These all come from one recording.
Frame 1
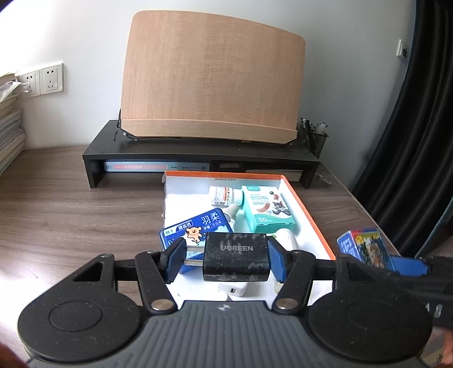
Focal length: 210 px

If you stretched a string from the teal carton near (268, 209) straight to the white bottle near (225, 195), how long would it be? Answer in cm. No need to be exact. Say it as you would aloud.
Eight centimetres

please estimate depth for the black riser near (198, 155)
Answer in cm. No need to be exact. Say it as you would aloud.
Thirty-seven centimetres

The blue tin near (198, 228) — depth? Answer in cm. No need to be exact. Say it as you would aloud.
Twenty-six centimetres

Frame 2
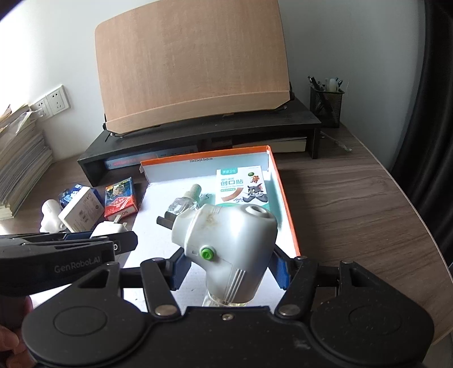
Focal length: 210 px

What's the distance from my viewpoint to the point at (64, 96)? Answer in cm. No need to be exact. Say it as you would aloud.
Forty-four centimetres

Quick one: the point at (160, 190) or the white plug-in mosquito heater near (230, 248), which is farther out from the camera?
The point at (160, 190)

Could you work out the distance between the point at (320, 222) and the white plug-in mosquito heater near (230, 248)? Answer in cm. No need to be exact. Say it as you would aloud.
Twenty-one centimetres

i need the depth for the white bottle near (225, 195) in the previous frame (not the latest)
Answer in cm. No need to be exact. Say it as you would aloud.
Thirty-six centimetres

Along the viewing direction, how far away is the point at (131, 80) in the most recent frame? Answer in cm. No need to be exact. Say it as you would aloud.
Thirty-five centimetres

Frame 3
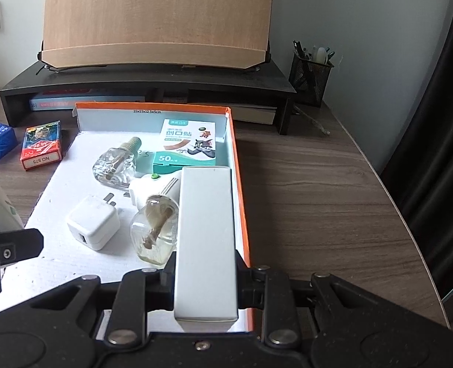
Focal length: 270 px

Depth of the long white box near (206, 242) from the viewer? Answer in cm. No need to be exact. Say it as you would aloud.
Ten centimetres

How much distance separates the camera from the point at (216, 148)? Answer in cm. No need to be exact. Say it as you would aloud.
Thirty-five centimetres

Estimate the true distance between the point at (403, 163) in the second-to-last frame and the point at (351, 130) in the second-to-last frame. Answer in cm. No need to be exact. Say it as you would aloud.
Twenty-five centimetres

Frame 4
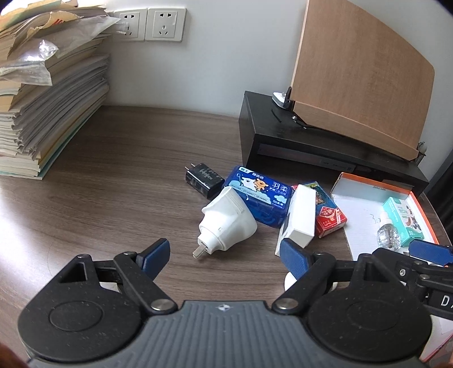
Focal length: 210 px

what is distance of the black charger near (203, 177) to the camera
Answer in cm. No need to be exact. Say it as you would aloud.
Twenty-nine centimetres

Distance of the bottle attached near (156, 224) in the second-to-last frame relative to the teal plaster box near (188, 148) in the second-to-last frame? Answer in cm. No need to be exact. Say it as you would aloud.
Twelve centimetres

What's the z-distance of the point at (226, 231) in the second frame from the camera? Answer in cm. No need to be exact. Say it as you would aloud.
Eleven centimetres

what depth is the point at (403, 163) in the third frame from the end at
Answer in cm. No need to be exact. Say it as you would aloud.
Fifty-five centimetres

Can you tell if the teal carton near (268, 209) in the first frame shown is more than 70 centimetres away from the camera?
No

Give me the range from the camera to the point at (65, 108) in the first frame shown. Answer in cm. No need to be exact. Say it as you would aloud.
Forty-two centimetres

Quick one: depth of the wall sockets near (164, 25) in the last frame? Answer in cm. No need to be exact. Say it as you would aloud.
Thirty-three centimetres

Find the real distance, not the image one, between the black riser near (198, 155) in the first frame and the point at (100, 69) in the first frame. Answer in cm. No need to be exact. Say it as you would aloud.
Thirty-seven centimetres

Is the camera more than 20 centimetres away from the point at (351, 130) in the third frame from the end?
Yes

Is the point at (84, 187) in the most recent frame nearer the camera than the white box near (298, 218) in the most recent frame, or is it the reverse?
The white box near (298, 218) in the most recent frame

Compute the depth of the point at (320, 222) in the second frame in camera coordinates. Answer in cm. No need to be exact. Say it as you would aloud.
Twenty-seven centimetres

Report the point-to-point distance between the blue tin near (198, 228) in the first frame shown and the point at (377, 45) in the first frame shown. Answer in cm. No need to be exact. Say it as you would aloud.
Eighty-three centimetres

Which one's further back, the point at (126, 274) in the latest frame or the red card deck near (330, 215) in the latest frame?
The red card deck near (330, 215) in the latest frame

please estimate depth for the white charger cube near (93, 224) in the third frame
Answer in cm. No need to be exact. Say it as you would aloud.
Twenty-two centimetres

